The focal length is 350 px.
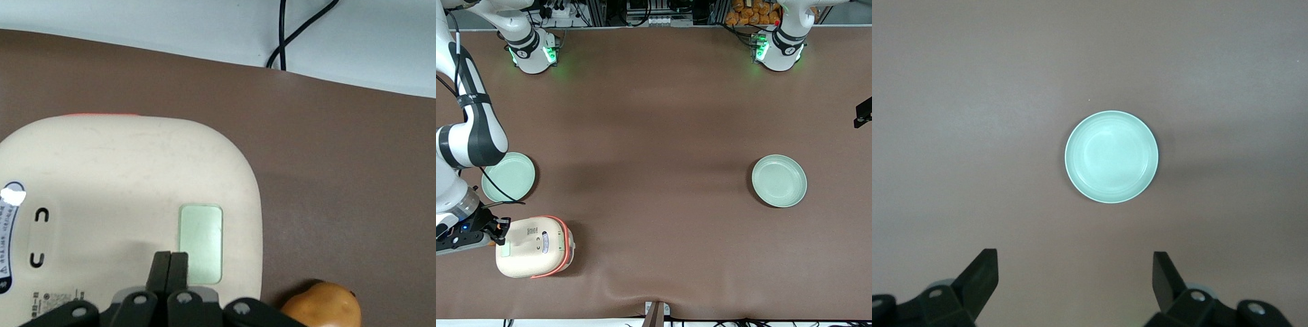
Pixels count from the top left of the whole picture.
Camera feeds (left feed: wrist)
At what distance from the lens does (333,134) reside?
16.24 inches

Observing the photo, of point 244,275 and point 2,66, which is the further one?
point 2,66

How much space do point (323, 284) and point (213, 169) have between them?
21.9cm

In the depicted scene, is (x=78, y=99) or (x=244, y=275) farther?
(x=78, y=99)

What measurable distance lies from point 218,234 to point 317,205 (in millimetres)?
221

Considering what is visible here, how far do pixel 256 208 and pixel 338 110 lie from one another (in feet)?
0.805

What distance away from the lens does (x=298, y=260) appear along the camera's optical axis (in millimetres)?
387

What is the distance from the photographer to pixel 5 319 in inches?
7.70

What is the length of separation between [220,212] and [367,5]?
38.6 centimetres

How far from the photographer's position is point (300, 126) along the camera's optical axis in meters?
0.412

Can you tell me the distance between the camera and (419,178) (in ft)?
1.339

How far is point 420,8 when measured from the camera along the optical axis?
1.480ft

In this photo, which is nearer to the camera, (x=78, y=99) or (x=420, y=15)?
(x=78, y=99)

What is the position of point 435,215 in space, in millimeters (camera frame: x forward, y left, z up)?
(402, -242, -58)

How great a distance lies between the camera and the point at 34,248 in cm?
20.1

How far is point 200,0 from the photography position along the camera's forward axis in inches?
17.39

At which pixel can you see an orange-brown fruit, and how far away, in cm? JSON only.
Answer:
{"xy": [322, 311], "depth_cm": 33.2}

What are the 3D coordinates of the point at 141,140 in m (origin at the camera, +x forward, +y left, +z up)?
(0.217, 0.048, 0.015)
